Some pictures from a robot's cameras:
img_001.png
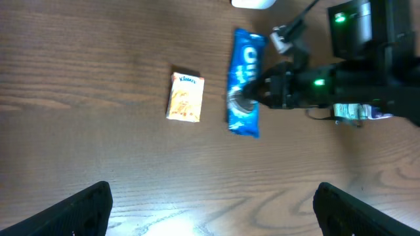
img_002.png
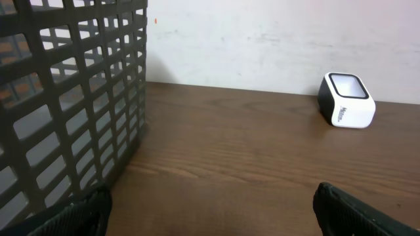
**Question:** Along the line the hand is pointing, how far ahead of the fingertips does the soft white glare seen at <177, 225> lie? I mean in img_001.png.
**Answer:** Around 16.5 cm forward.

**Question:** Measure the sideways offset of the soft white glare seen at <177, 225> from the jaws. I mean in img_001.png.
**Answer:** Looks like 5.5 cm left.

